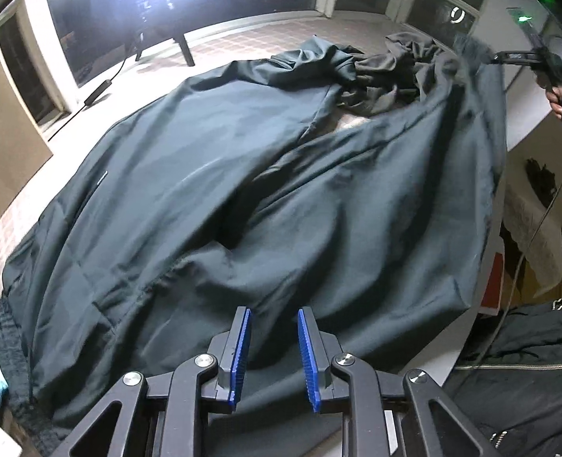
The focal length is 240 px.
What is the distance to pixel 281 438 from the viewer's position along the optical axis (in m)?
0.127

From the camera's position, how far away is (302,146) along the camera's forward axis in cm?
23.8

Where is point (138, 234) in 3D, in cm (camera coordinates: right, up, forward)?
(-12.5, -0.3, 18.6)

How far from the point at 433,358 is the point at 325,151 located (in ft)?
0.738

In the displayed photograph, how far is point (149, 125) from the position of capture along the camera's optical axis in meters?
0.248

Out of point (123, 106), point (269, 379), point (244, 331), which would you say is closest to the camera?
point (244, 331)

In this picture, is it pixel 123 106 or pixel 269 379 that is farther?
pixel 123 106

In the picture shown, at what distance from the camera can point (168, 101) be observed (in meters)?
0.272

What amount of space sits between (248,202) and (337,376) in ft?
0.548

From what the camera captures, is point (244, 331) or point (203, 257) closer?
point (244, 331)

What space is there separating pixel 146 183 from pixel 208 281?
0.121 metres

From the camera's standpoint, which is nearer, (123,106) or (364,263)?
(364,263)

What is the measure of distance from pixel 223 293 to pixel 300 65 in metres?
0.327

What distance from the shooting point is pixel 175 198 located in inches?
8.06

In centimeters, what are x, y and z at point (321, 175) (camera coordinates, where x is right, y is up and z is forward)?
(3.7, 4.9, 22.1)

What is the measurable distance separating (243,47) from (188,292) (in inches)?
19.43

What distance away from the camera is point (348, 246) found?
0.625 ft

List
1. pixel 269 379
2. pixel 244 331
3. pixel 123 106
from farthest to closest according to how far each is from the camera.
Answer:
pixel 123 106
pixel 269 379
pixel 244 331

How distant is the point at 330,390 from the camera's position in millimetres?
61

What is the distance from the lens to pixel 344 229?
19.6 cm

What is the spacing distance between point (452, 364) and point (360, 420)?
0.201m

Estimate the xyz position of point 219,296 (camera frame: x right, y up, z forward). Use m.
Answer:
(-0.045, -0.050, 0.171)

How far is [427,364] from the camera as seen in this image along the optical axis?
16.0 cm
